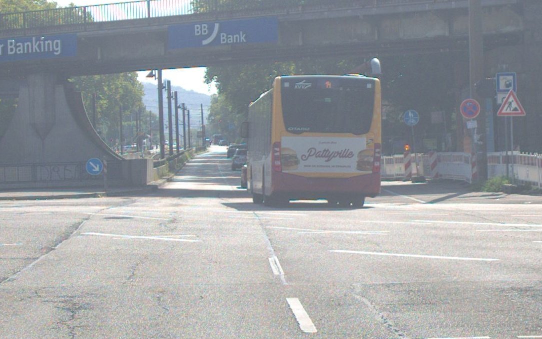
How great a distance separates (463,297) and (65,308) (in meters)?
3.92

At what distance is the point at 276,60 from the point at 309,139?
117 ft

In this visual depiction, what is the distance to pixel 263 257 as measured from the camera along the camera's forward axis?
2281cm

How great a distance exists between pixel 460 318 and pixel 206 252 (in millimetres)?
9062

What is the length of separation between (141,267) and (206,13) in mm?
45983

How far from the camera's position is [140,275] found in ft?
66.0

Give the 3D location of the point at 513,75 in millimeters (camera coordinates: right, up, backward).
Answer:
(7354, 2825, -52303)

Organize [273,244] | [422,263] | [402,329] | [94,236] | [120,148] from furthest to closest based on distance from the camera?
[120,148] > [94,236] > [273,244] > [422,263] > [402,329]

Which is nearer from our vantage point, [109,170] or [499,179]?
[499,179]

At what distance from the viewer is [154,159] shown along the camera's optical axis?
225ft

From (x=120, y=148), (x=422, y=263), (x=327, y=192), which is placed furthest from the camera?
(x=120, y=148)

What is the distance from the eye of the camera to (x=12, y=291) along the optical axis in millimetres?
18444

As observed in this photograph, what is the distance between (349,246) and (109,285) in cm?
644

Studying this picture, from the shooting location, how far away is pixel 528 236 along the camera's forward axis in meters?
26.4

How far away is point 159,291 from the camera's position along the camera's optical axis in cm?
1801

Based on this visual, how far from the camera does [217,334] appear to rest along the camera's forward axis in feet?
45.7

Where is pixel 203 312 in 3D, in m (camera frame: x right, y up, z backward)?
(-0.62, -1.31, -15.78)

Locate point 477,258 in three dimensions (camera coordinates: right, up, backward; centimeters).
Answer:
(267, -115, -2232)

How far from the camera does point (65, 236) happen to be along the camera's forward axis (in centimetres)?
2698

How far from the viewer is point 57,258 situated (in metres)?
22.7

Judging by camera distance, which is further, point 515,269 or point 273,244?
point 273,244

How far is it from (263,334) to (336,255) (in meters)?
9.17

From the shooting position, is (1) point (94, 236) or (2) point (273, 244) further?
(1) point (94, 236)
